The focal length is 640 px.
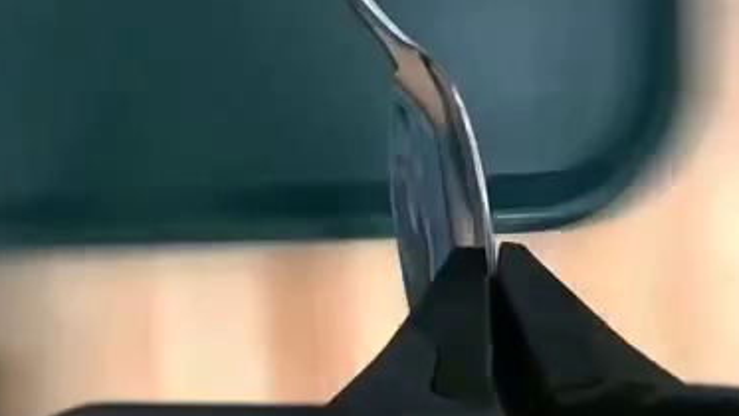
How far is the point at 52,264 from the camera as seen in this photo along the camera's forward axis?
0.268 meters

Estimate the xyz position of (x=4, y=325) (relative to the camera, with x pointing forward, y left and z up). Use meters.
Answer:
(0.271, 0.148, -0.047)

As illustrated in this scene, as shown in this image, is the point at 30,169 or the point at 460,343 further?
the point at 30,169

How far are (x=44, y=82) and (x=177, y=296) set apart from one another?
0.329 feet

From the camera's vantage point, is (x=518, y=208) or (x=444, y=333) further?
(x=518, y=208)

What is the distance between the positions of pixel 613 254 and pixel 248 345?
16.1 cm

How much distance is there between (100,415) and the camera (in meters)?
0.037

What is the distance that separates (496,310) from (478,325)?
0.50 inches

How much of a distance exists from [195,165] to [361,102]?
72 mm

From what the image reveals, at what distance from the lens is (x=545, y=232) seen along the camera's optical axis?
27.1 cm

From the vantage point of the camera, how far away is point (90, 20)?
25.4 cm

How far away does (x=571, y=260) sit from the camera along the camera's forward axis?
0.274m

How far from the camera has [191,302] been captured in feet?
0.893

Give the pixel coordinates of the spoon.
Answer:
(432, 121)

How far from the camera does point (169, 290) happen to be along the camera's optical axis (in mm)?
271

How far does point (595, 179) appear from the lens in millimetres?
261

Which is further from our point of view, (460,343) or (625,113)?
(625,113)

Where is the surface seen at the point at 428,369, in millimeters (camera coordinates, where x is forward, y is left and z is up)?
(66, -6, -16)
